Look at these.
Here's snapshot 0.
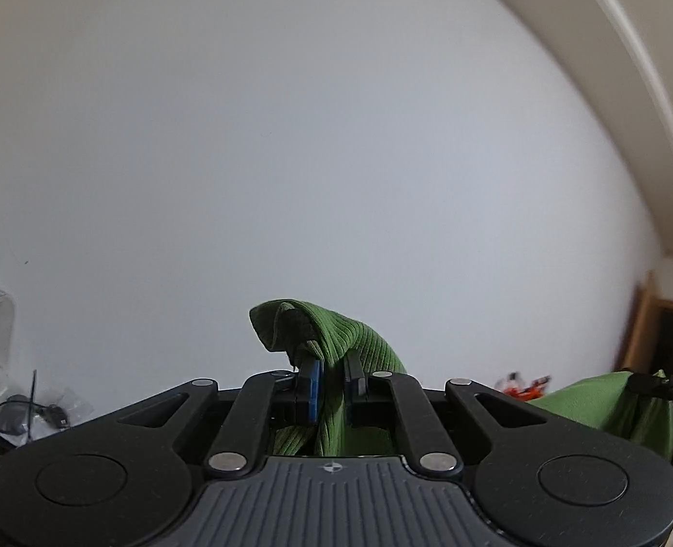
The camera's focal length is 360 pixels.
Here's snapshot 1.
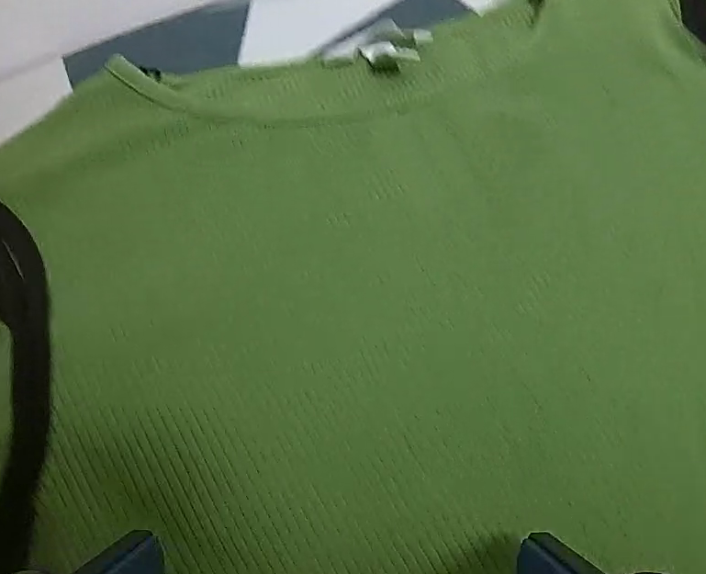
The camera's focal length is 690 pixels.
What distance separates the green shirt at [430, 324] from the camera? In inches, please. approximately 7.7 inches
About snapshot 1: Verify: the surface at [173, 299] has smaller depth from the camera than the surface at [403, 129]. yes
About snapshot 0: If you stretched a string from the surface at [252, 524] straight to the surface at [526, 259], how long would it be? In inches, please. approximately 47.1 inches
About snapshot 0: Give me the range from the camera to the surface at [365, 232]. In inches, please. approximately 32.5 inches
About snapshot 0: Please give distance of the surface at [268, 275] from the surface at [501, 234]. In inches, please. approximately 27.3 inches
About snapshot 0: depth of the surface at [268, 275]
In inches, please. approximately 29.2 inches
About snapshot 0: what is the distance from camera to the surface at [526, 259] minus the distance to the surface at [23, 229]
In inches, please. approximately 22.0 inches
